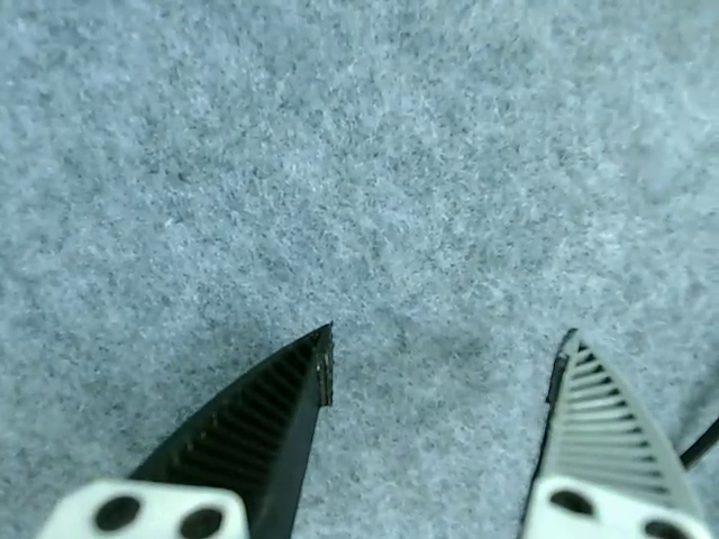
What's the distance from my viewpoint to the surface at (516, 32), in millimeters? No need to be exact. About 115 mm.
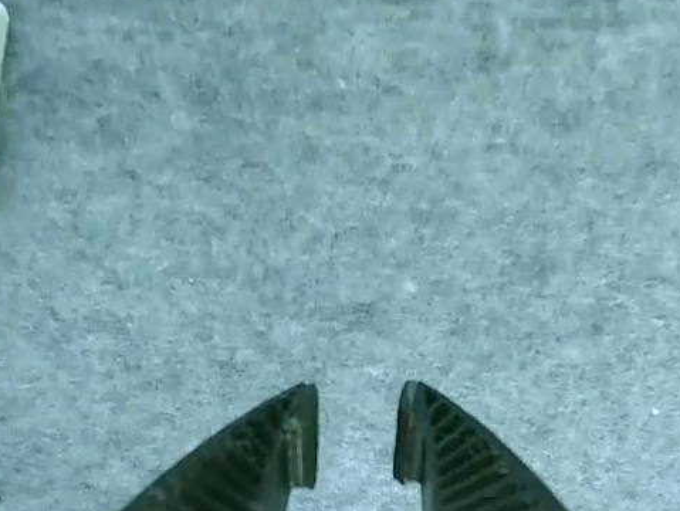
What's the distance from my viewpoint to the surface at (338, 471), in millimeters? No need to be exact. About 228 mm.
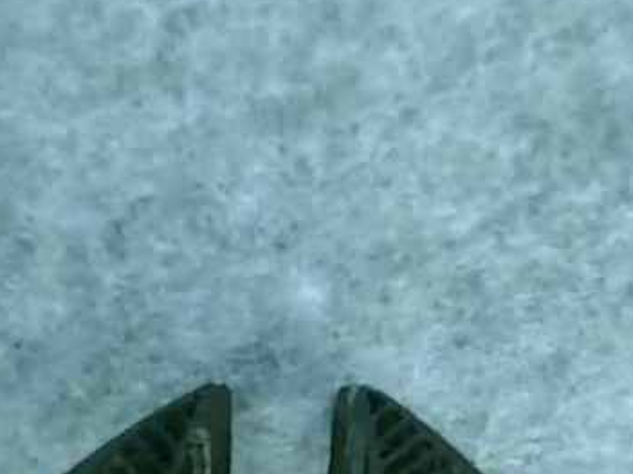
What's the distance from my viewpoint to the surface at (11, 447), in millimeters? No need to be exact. About 124 mm.
